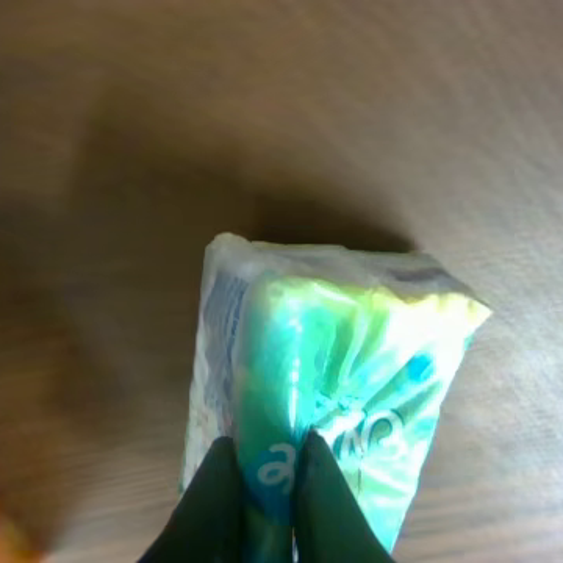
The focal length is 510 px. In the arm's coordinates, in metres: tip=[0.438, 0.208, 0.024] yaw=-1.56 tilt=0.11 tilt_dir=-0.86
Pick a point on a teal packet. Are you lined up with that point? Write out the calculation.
Teal packet: pixel (338, 326)
Going straight down, the gripper lands at: (258, 466)
Gap right in the picture ≈ 0.013 m
Gap up in the picture ≈ 0.030 m
Picture right, in the arm's axes = (cos(yaw), sin(yaw)) = (cos(-1.56), sin(-1.56)) = (0.011, -1.000)
Picture up, in the arm's axes = (-sin(yaw), cos(yaw)) = (1.000, 0.011)
Move = gap right × picture right + gap up × picture up = 0.013 × (0.011, -1.000) + 0.030 × (1.000, 0.011) = (0.030, -0.013) m
New position = tip + move = (0.438, 0.208) + (0.030, -0.013) = (0.468, 0.195) m
Distance to move = √(0.030² + (-0.013)²) = 0.033 m
Lined up (within 0.02 m)? 0.033 ≥ 0.02, so no
